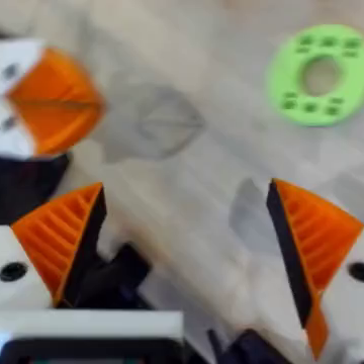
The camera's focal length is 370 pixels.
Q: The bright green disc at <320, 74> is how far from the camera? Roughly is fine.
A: Roughly 341mm
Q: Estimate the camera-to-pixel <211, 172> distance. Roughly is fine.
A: Roughly 400mm
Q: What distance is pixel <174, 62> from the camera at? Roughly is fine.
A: Roughly 409mm
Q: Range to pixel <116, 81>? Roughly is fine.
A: Roughly 444mm
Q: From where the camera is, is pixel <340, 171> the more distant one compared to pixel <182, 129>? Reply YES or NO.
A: NO
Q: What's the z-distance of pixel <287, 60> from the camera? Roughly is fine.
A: Roughly 338mm
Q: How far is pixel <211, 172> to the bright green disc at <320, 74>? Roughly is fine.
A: Roughly 144mm
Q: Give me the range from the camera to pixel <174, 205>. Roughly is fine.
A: Roughly 423mm
